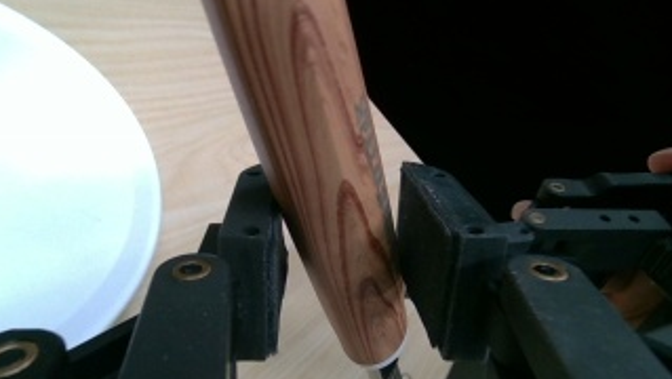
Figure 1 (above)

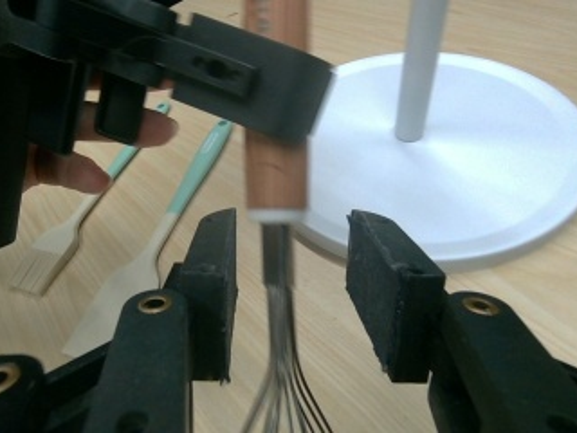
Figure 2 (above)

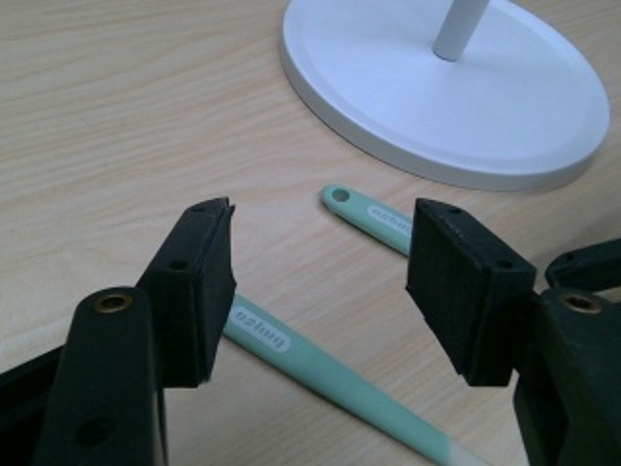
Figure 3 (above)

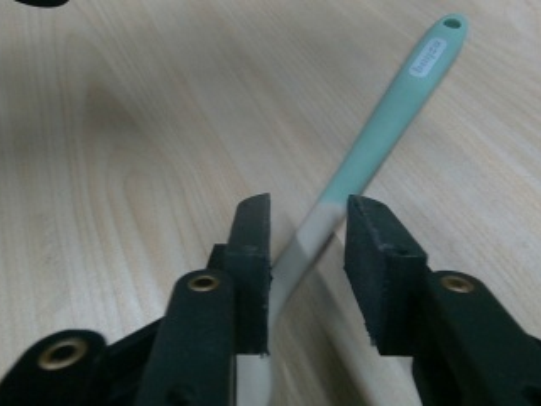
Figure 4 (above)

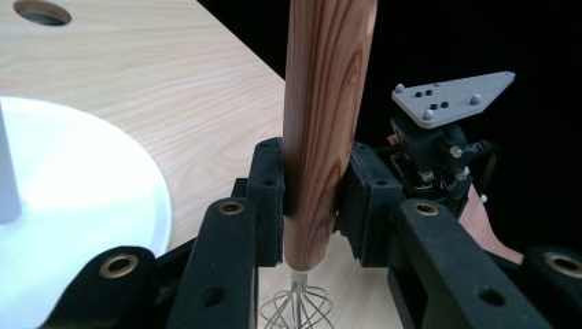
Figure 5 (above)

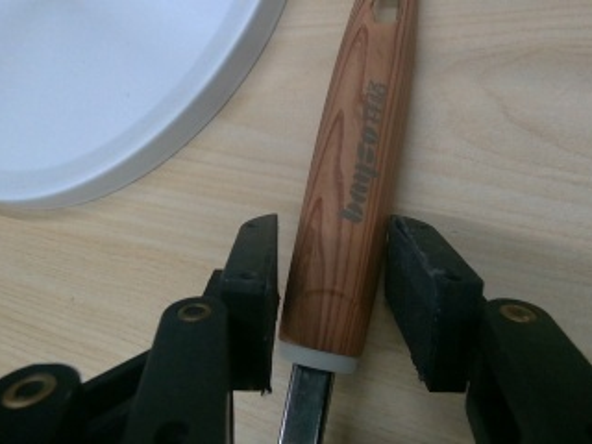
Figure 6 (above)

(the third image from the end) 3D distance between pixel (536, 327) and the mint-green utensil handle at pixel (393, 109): 8 cm
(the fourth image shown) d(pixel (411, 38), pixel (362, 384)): 14 cm
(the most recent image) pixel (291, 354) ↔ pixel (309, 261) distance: 2 cm
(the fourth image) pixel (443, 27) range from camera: 15 cm
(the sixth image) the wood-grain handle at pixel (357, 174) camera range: 10 cm
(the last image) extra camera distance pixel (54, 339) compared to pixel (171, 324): 8 cm
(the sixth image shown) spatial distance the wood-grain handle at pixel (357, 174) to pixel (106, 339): 11 cm
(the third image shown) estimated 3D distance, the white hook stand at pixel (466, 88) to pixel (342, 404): 20 cm
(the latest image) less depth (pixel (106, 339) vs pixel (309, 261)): pixel (309, 261)
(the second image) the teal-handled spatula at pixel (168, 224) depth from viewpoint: 26 cm
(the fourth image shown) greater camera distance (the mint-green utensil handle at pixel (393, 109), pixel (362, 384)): the mint-green utensil handle at pixel (393, 109)
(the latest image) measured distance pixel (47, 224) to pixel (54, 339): 5 cm
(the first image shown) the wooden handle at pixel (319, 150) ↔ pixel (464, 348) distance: 5 cm
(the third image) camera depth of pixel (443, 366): 16 cm
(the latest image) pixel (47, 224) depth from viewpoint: 16 cm
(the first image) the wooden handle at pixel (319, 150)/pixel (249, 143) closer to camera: the wooden handle at pixel (319, 150)
